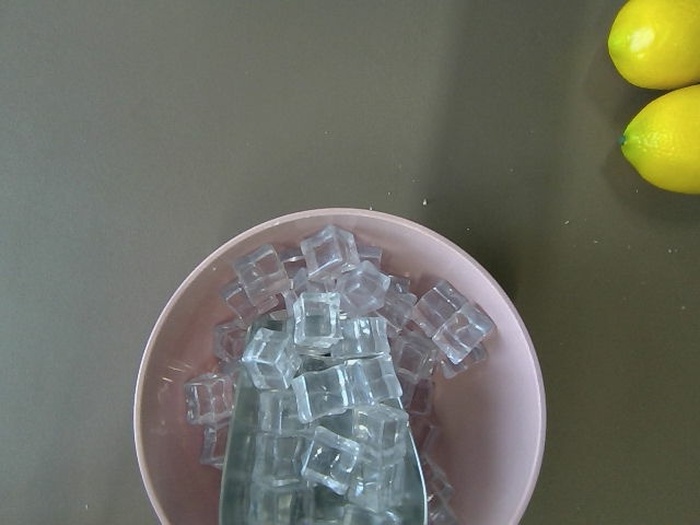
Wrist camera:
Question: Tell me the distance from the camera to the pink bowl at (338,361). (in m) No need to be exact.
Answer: 0.26 metres

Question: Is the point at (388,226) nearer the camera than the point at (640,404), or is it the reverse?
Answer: The point at (388,226)

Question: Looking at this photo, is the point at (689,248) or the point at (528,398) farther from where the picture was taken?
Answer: The point at (689,248)

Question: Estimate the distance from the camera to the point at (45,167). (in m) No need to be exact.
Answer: 0.36 metres

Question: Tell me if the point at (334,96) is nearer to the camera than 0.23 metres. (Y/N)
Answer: N

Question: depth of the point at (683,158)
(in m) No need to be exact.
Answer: 0.31 metres

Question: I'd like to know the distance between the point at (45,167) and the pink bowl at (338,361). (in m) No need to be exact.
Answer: 0.26 metres

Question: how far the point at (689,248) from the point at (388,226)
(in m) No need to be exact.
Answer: 0.24 metres

